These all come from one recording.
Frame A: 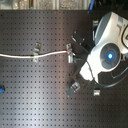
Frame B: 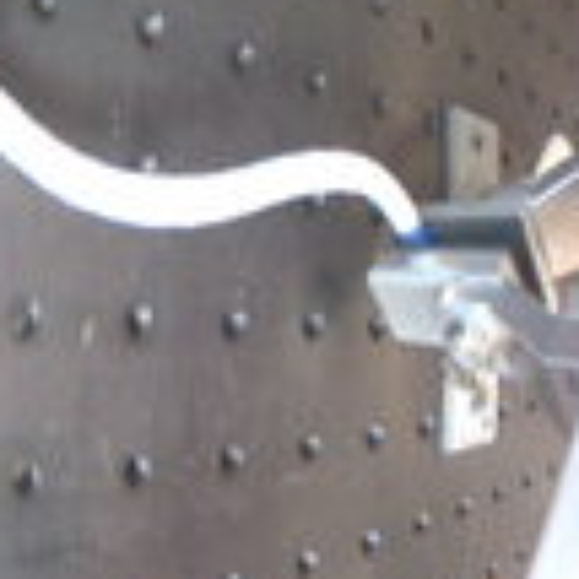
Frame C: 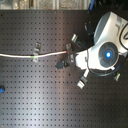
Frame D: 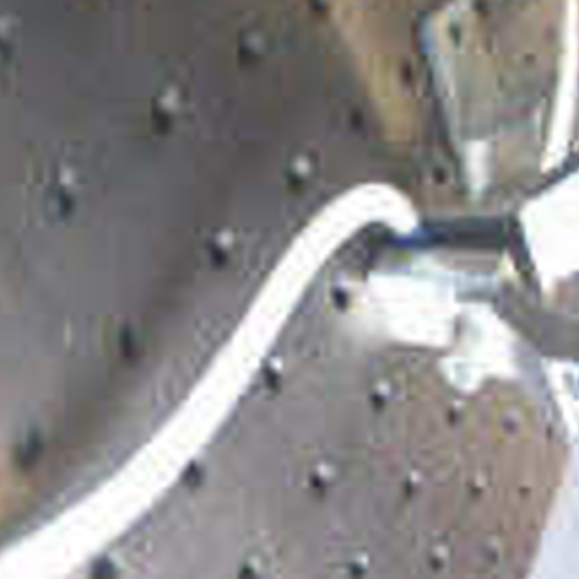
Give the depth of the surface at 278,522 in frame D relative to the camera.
approximately 5.0 inches
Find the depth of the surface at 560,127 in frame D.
approximately 6.1 inches
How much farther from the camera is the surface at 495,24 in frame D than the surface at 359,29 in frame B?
1.0 inches
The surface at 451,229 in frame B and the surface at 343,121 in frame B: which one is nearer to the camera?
the surface at 451,229 in frame B
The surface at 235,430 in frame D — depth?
approximately 4.7 inches
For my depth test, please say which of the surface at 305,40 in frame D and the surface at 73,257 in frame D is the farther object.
the surface at 305,40 in frame D
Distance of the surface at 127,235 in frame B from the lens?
approximately 4.7 inches
